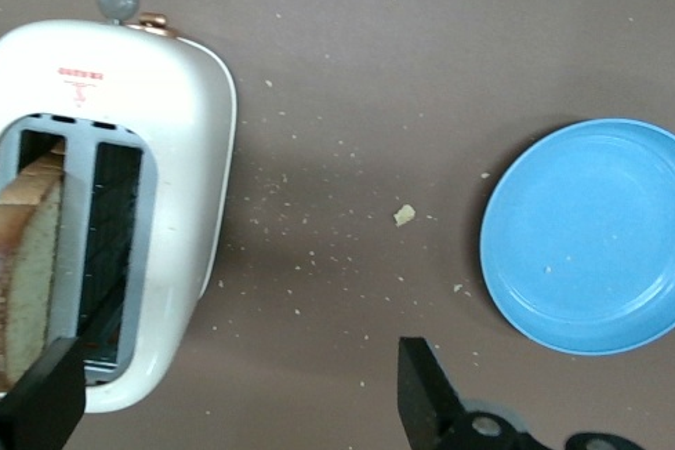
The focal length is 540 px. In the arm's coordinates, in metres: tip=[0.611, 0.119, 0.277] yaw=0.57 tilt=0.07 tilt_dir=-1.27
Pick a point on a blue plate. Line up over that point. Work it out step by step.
Blue plate: at (598, 229)
Spot straight below the gripper: (271, 167)
Gap right in the image ≈ 0.276 m
Gap up in the image ≈ -0.057 m
Image right, in the arm's axes = (cos(yaw), sin(yaw)) = (cos(0.57), sin(0.57)) = (0.842, 0.540)
Image up, in the arm's axes = (-sin(yaw), cos(yaw)) = (-0.540, 0.842)
Move = gap right · image right + gap up · image up = 0.276 · (0.842, 0.540) + (-0.057) · (-0.540, 0.842) = (0.263, 0.101) m
Goal = tip + move = (0.611, 0.119) + (0.263, 0.101) = (0.874, 0.220) m
Distance to move = √(0.263² + 0.101²) = 0.282 m
Lined up already (within 0.02 m)? 0.282 ≥ 0.02, so no
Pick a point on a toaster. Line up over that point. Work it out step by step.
Toaster: at (131, 95)
Spot straight below the gripper: (271, 167)
Gap right in the image ≈ -0.066 m
Gap up in the image ≈ 0.071 m
Image right, in the arm's axes = (cos(yaw), sin(yaw)) = (cos(0.57), sin(0.57)) = (0.842, 0.540)
Image up, in the arm's axes = (-sin(yaw), cos(yaw)) = (-0.540, 0.842)
Move = gap right · image right + gap up · image up = -0.066 · (0.842, 0.540) + 0.071 · (-0.540, 0.842) = (-0.094, 0.024) m
Goal = tip + move = (0.611, 0.119) + (-0.094, 0.024) = (0.517, 0.143) m
Distance to move = √((-0.094)² + 0.024²) = 0.097 m
Lined up already (within 0.02 m)? 0.097 ≥ 0.02, so no
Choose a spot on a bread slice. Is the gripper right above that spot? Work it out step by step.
Bread slice: at (10, 265)
Spot straight below the gripper: (271, 167)
Gap right in the image ≈ -0.108 m
Gap up in the image ≈ 0.002 m
Image right, in the arm's axes = (cos(yaw), sin(yaw)) = (cos(0.57), sin(0.57)) = (0.842, 0.540)
Image up, in the arm's axes = (-sin(yaw), cos(yaw)) = (-0.540, 0.842)
Move = gap right · image right + gap up · image up = -0.108 · (0.842, 0.540) + 0.002 · (-0.540, 0.842) = (-0.092, -0.057) m
Goal = tip + move = (0.611, 0.119) + (-0.092, -0.057) = (0.519, 0.062) m
Distance to move = √((-0.092)² + (-0.057)²) = 0.108 m
Lined up (within 0.02 m)? 0.108 ≥ 0.02, so no
